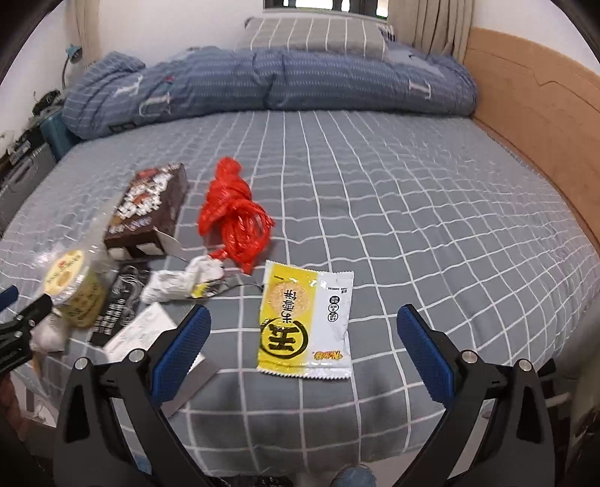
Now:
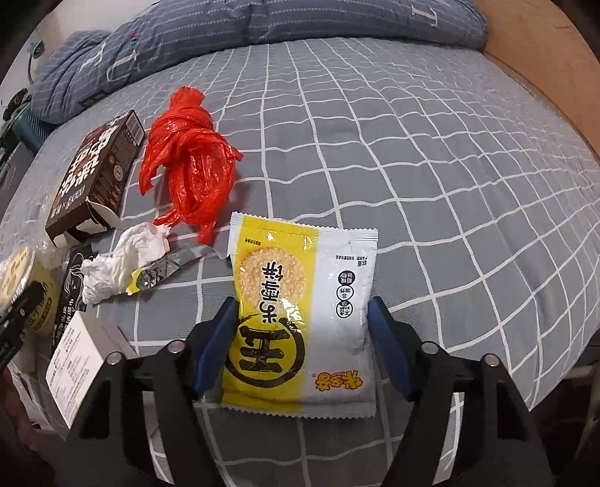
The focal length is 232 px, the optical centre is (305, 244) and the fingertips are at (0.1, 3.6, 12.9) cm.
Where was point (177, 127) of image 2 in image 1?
[229, 194]
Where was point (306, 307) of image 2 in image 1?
[309, 315]
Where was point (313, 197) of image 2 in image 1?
[315, 253]
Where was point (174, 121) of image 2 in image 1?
[226, 189]
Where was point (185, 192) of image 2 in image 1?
[234, 240]
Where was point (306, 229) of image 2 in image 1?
[311, 272]
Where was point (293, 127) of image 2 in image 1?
[304, 202]
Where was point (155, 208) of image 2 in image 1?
[205, 246]
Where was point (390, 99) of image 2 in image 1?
[375, 181]
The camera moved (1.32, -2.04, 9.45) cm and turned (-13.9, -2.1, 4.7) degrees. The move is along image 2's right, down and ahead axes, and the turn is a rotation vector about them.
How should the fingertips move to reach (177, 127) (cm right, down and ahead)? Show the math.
In image 1: (229, 194)
Lens distortion: too large to triangulate
Estimated depth ≈ 13.9 cm
Right of the camera ≈ -9.7 cm
Down from the camera ≈ -8.8 cm
From the fingertips = (right, down, depth) - fingertips = (-9.7, -8.8, 13.9) - (0.1, 3.6, 12.9) = (-9.8, -12.4, 1.0) cm
If I closed now, would that point be between the fingertips? no
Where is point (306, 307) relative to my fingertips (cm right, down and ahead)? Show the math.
In image 1: (309, 315)
Lens distortion: small
Corrected for the turn = (309, 315) rotated by (13.9, 2.1, -4.7) degrees = (321, 256)
Shift in y = 256 - 307 = -51 px
Pixels from centre = 256 - 244 = 12 px
Depth = (focal length · move down - pixels from centre · move ahead) / shift = (232 · (-2.04) - 12 · 9.45) / (-51) = (-473.28 - 113.4) / (-51) = -586.68 / (-51) = 11.5 cm
Right of the camera = (x - centre x) · depth / focal length = (306 - 305) · 11.5 / 232 = 0.0 cm
Down from the camera = (y - centre y) · depth / focal length = (307 - 244) · 11.5 / 232 = 3.1 cm
From the fingertips = (right, down, depth) - fingertips = (0.0, 3.1, 11.5) - (0.1, 3.6, 12.9) = (-0.1, -0.5, -1.4) cm
If I closed now, would that point be between the fingertips? yes
